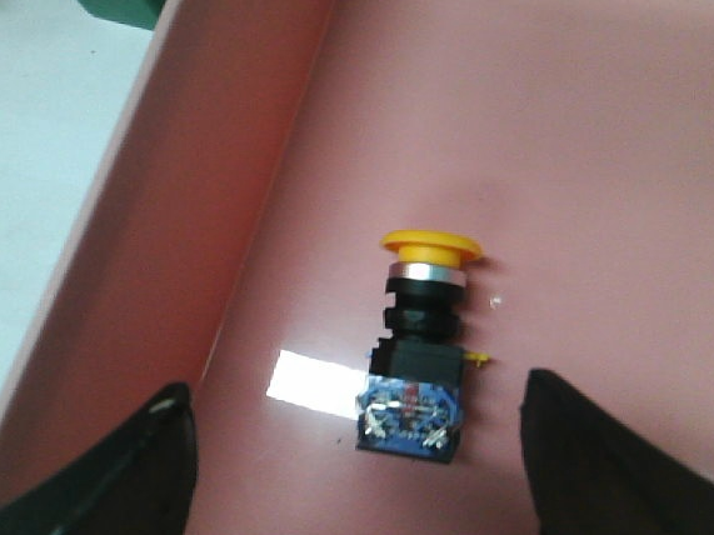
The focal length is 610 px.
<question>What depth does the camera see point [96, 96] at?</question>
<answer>~0.294 metres</answer>
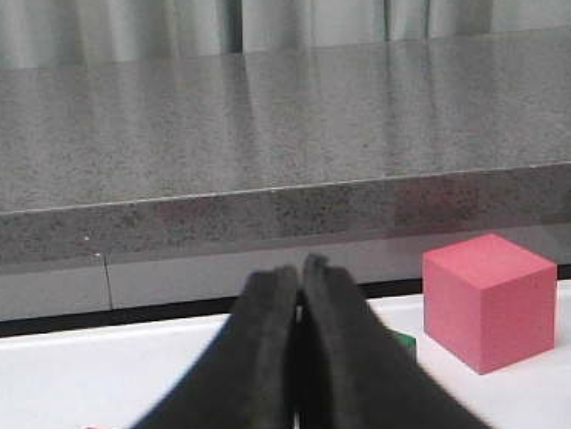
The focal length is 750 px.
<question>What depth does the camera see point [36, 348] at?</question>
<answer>~0.555 metres</answer>
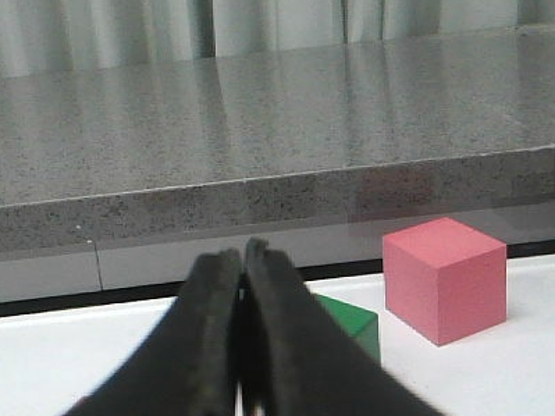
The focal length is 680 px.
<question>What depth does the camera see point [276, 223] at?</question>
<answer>~0.558 metres</answer>
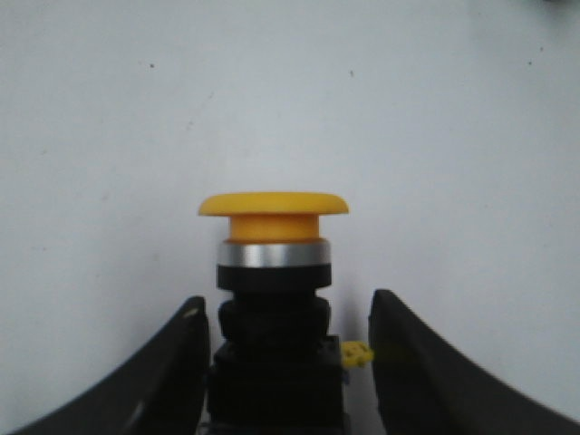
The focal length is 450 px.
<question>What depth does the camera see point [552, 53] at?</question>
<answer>~0.167 metres</answer>
